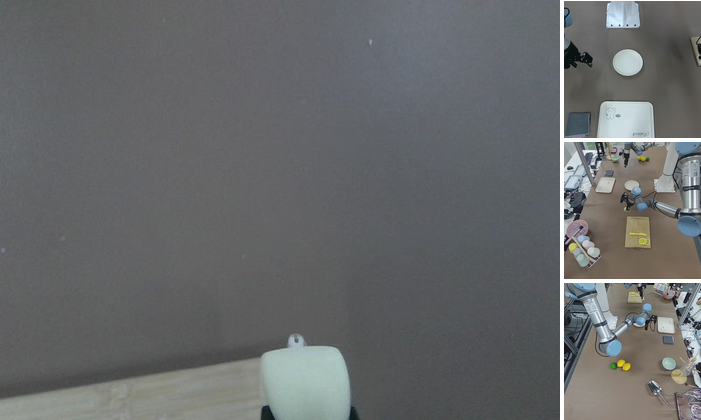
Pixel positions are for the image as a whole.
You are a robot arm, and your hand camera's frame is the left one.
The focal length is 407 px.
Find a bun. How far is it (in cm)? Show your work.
Position in the image: (305, 382)
Endpoints: (260, 376), (348, 376)
Size in pixels = 348 - 260 = 88 px
Real size ≈ 3.1 cm
Distance from the camera = focal length · real size / size in pixels = 407 · 3.1 / 88 = 14.3 cm
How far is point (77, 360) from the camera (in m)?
0.240
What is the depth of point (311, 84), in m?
0.304
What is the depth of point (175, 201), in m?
0.272
